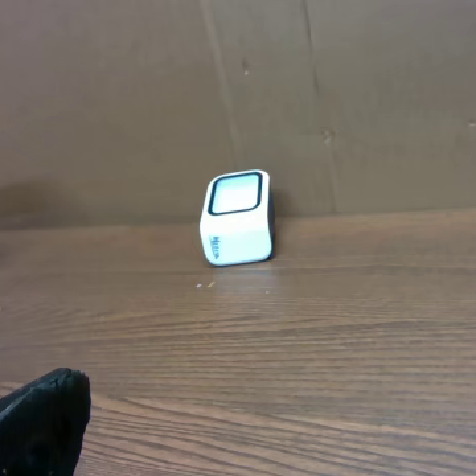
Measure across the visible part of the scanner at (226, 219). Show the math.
True span ≈ 9.4 cm
Edges: (200, 222), (272, 214)
Apparent span = √((272 − 200)² + (222 − 214)²) = 72 px
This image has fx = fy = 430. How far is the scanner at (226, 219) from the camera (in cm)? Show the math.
Distance from the camera = focal length × true span / apparent span = 430 × 9.4 / 72 = 56.1 cm
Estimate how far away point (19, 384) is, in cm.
41.4
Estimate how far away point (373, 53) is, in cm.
53.7
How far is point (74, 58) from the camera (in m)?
0.675
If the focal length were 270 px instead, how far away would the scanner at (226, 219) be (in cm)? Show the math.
Distance from the camera = focal length × true span / apparent span = 270 × 9.4 / 72 = 35.2 cm
